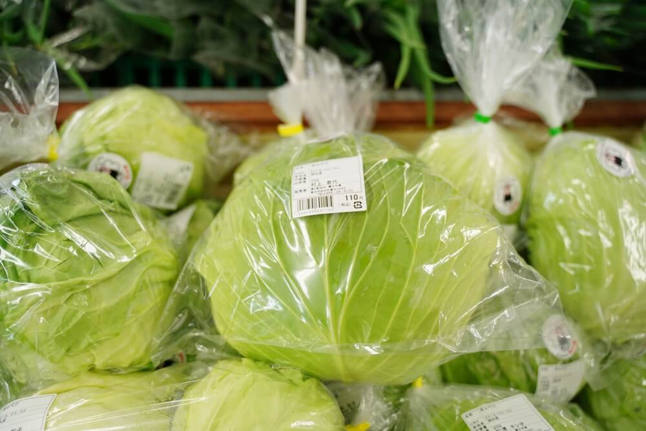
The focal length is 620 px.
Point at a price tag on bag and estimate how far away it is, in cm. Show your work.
Pixel: (328, 187)
Endpoints: (291, 195), (363, 179)
Size in the image = sqrt((363 - 291)**2 + (195 - 179)**2) = 74 px
Actual size ~ 5.2 cm
Distance from the camera = focal length * actual size / size in the image = 620 * 5.2 / 74 = 43.6 cm
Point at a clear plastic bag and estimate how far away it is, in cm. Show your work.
Pixel: (150, 147)
Endpoints: (61, 128), (234, 165)
Size in the image = sqrt((234 - 61)**2 + (165 - 128)**2) = 177 px
Actual size ~ 16.5 cm
Distance from the camera = focal length * actual size / size in the image = 620 * 16.5 / 177 = 57.8 cm
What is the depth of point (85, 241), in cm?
43.3
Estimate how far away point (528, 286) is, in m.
0.447
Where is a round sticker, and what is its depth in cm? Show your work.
Pixel: (559, 337)
Endpoints: (550, 316), (568, 358)
Size in the image = sqrt((568 - 550)**2 + (358 - 316)**2) = 46 px
Actual size ~ 3.7 cm
Distance from the camera = focal length * actual size / size in the image = 620 * 3.7 / 46 = 49.9 cm
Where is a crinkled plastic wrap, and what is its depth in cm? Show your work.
Pixel: (359, 273)
Endpoints: (188, 267), (553, 289)
Size in the image = sqrt((553 - 188)**2 + (289 - 267)**2) = 366 px
Actual size ~ 25.2 cm
Distance from the camera = focal length * actual size / size in the image = 620 * 25.2 / 366 = 42.7 cm
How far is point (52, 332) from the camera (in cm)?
41.5
